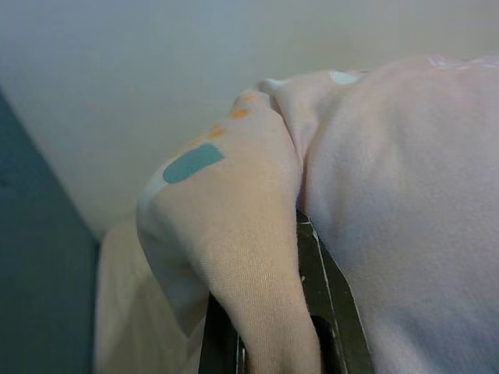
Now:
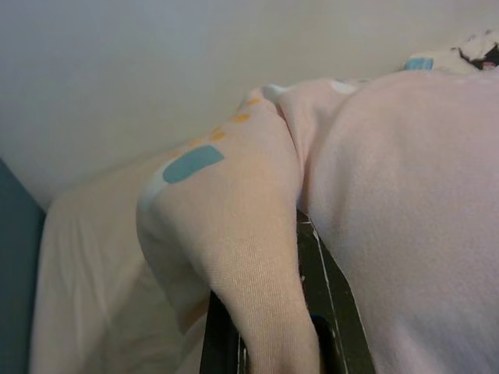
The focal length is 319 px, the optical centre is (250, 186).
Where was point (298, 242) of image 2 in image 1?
on the gripper
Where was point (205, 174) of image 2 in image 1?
moved
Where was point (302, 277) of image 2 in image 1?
on the gripper
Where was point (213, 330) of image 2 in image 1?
on the gripper
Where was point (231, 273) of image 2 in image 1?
moved
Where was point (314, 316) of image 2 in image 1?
on the gripper
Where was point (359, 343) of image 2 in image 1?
on the gripper
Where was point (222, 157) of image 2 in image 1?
moved
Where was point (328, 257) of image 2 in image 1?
on the gripper
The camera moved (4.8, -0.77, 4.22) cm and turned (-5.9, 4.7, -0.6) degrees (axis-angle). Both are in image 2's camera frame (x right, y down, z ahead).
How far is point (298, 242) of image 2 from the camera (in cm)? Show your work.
Match in image 1: it moves with the camera, so can't triangulate
Estimated depth ~ 7.5 cm
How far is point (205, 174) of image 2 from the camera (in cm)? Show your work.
Match in image 1: it moved, so can't triangulate
Estimated depth ~ 8.8 cm
